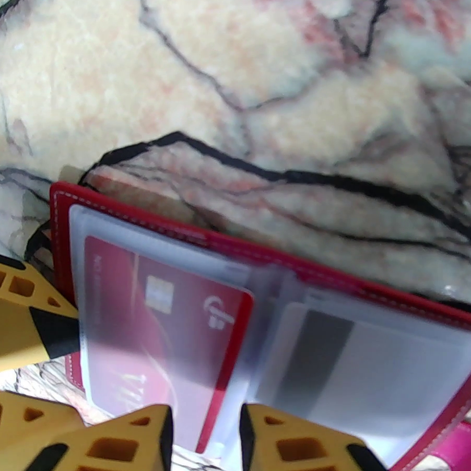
What's the camera depth reading for the card holder at pixel (242, 255)? Report lengths in inches. Return JSON.
Answer:
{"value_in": 3.6}
Are my fingertips within 2in of the red credit card at pixel (159, 333)? Return JSON.
Answer:
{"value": true}
Before grasping the card holder at pixel (242, 255), what lateral and vertical alignment move is needed? Report lengths in inches. Return JSON. Count left and down as positive.
Answer:
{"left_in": -0.2, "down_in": -1.4}
